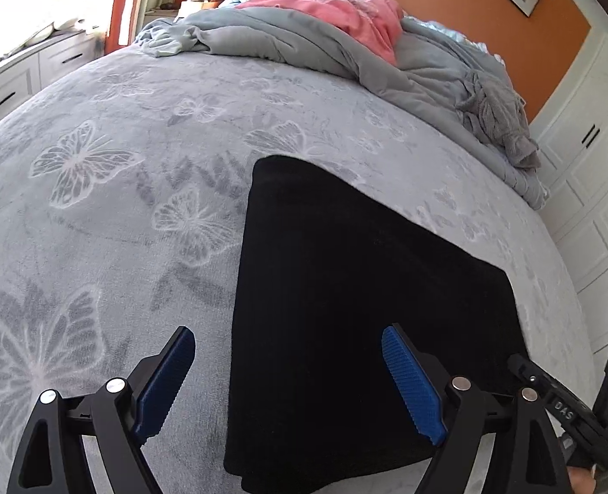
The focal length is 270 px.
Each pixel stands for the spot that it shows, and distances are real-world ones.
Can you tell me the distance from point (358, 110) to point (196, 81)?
1.118 feet

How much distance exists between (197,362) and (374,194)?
0.28 meters

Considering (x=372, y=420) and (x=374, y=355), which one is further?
(x=374, y=355)

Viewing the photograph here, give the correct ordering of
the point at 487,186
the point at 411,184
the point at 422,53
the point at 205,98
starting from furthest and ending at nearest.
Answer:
the point at 422,53 > the point at 487,186 > the point at 411,184 > the point at 205,98

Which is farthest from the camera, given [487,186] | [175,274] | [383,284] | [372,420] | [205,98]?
[487,186]

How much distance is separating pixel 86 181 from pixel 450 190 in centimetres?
55.8

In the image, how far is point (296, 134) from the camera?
346mm

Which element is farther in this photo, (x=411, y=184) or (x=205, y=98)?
(x=411, y=184)

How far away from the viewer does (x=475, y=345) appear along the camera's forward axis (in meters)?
0.22

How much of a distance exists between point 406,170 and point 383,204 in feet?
0.48

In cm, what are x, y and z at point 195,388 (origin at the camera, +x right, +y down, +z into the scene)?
(-6.2, 8.2, 13.1)

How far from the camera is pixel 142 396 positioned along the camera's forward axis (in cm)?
6.2

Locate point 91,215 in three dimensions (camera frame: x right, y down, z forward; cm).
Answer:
(-16.6, -2.7, 16.3)

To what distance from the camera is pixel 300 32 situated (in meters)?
0.54

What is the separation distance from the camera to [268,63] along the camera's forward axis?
1.729 feet

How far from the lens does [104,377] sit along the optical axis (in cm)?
11.0

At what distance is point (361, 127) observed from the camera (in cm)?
46.4

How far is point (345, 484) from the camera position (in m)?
0.12

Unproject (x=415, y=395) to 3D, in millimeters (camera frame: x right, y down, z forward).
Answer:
(40, 51, 78)

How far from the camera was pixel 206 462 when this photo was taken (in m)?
0.11

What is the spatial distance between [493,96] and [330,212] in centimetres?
113.1

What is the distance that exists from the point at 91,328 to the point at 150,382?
0.10 meters

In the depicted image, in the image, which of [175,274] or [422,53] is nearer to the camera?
[175,274]
